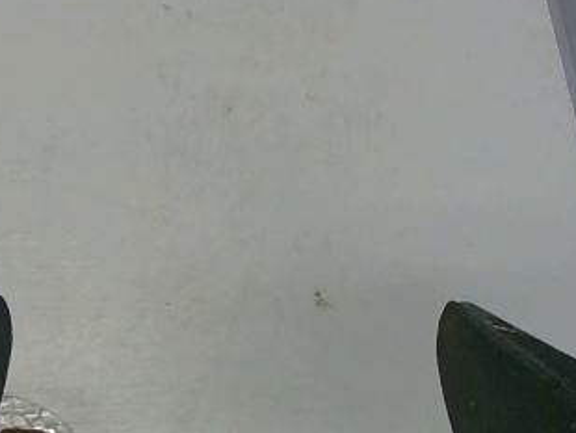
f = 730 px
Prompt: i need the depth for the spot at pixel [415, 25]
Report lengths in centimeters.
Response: 52.2 centimeters

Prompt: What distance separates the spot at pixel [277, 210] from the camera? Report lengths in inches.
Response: 17.8 inches

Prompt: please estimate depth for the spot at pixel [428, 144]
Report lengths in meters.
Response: 0.484 meters

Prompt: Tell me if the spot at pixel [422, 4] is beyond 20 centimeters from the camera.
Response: yes

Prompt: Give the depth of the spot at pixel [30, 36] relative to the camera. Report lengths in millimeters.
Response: 485 millimeters

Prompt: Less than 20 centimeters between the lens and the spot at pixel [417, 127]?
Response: no

